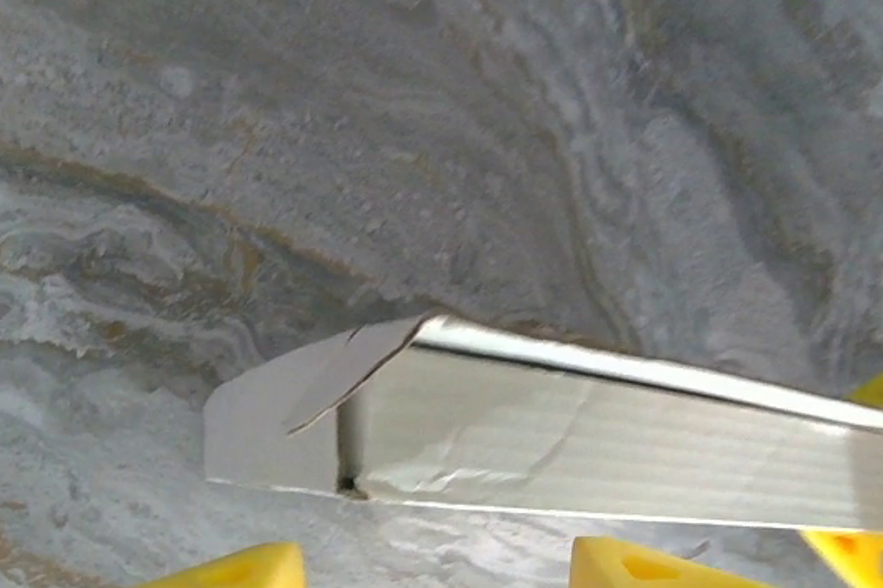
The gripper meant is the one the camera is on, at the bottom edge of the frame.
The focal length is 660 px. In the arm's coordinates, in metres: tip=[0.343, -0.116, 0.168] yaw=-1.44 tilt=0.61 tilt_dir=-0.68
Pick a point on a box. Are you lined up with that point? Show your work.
Box: at (437, 410)
Spot straight below the gripper: (236, 414)
Offset right in the image ≈ 0.011 m
Offset up in the image ≈ 0.020 m
Image right, in the arm's axes = (cos(yaw), sin(yaw)) = (cos(-1.44), sin(-1.44)) = (0.130, -0.991)
Image up, in the arm's axes = (-sin(yaw), cos(yaw)) = (0.991, 0.130)
Move = offset right × image right + offset up × image up = 0.011 × (0.130, -0.991) + 0.020 × (0.991, 0.130) = (0.021, -0.008) m
Goal = tip + move = (0.343, -0.116) + (0.021, -0.008) = (0.364, -0.124) m
Length of the move = √(0.021² + (-0.008)²) = 0.022 m
Lined up (within 0.02 m)? 0.022 ≥ 0.02, so no
